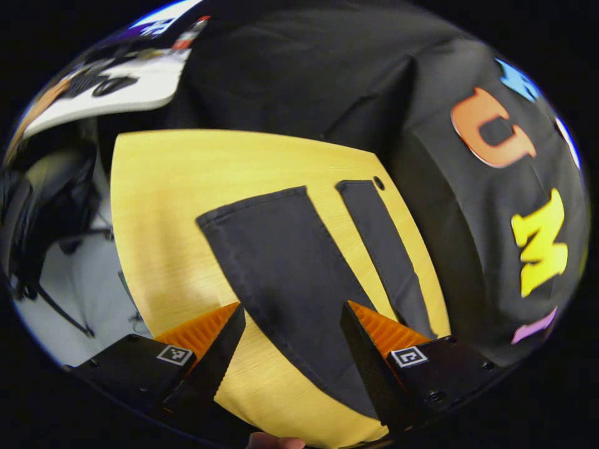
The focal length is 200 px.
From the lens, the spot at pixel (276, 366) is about 0.157 meters away.
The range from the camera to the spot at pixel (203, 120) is 0.604 meters.
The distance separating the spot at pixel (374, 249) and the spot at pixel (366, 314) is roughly 0.230 meters.
